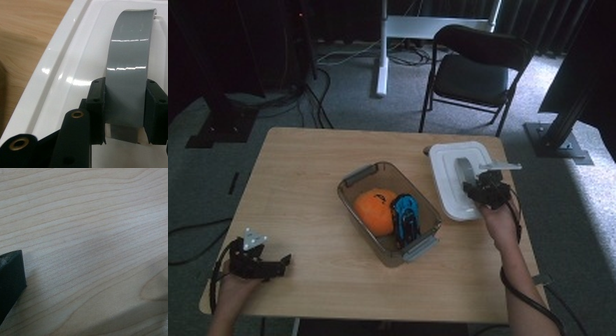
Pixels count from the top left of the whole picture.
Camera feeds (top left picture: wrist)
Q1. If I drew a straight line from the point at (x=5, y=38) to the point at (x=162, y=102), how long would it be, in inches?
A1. 13.2

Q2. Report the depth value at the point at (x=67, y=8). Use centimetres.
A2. 35.4

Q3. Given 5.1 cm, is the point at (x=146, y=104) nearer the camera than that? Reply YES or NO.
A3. NO

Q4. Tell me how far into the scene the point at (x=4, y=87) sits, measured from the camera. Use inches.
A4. 10.4

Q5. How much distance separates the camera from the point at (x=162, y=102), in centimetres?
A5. 7.0

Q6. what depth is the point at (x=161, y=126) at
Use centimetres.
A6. 7.2

